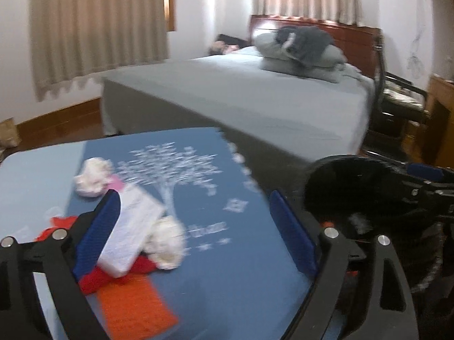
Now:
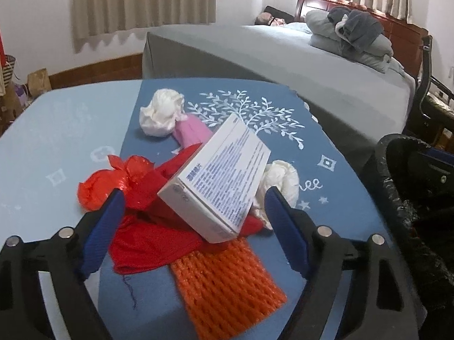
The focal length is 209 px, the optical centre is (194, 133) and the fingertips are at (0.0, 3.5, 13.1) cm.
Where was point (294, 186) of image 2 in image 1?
[174, 237]
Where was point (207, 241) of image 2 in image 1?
[113, 277]
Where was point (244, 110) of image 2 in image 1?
[167, 164]
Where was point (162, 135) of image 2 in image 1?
[95, 196]
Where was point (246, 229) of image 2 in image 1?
[142, 268]
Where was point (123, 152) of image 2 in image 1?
[67, 212]
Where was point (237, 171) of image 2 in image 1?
[127, 229]
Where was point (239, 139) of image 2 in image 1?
[131, 204]
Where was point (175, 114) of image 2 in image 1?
[100, 179]
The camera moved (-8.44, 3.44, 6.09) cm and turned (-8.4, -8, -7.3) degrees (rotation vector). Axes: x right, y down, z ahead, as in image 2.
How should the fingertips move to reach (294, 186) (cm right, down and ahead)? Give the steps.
Match in image 1: (174, 237)
Lens distortion: too large to triangulate
Estimated depth ≈ 15.4 cm
Right of the camera ≈ 8.3 cm
Down from the camera ≈ 4.4 cm
Offset = (right, down, depth) - fingertips = (8.3, 4.4, 15.4) - (0.0, 3.5, 13.1) = (8.3, 0.9, 2.3) cm
Between the fingers? no
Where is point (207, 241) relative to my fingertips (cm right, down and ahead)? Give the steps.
Match in image 1: (113, 277)
Lens distortion: too large to triangulate
Estimated depth ≈ 13.8 cm
Right of the camera ≈ 1.0 cm
Down from the camera ≈ 7.9 cm
Offset = (right, down, depth) - fingertips = (1.0, 7.9, 13.8) - (0.0, 3.5, 13.1) = (1.0, 4.4, 0.7) cm
Between the fingers? no
